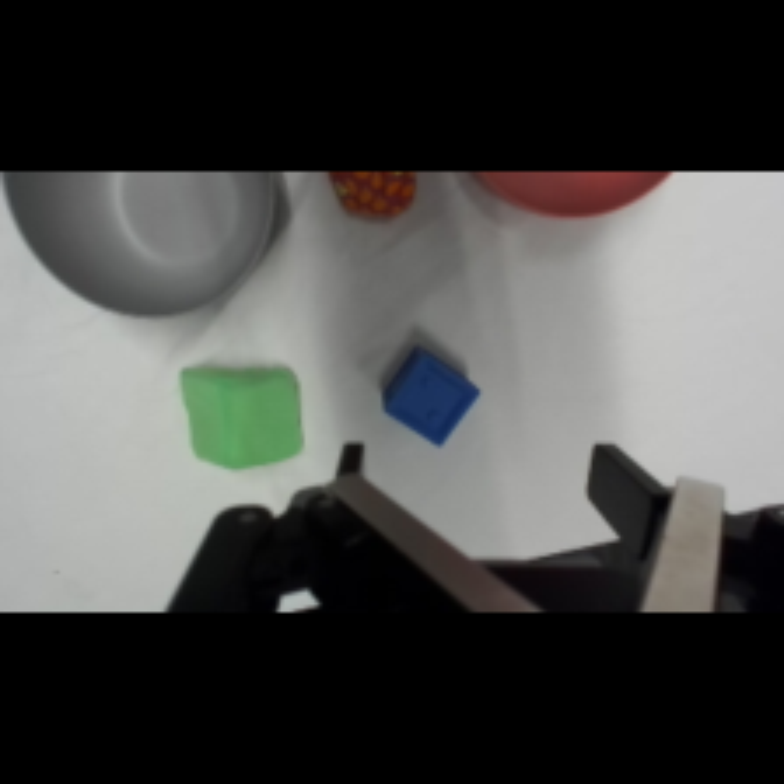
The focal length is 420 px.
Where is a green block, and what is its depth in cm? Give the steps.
Pixel: (239, 418)
Endpoints: (190, 420), (299, 420)
Span in pixels = 299 - 190 = 109 px
Physical span ≈ 9.0 cm
Depth = focal length * physical span / span in pixels = 420 * 9.0 / 109 = 34.7 cm
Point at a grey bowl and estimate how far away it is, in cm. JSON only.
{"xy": [138, 243], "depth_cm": 33.9}
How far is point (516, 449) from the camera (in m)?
0.396
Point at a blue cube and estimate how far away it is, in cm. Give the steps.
Pixel: (425, 397)
Endpoints: (396, 375), (460, 418)
Span in pixels = sqrt((460 - 396)^2 + (418 - 375)^2) = 77 px
Physical span ≈ 6.1 cm
Depth = focal length * physical span / span in pixels = 420 * 6.1 / 77 = 33.3 cm
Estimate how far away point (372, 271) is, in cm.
35.3
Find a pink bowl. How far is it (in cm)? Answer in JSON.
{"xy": [561, 194], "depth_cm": 32.6}
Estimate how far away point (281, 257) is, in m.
0.348
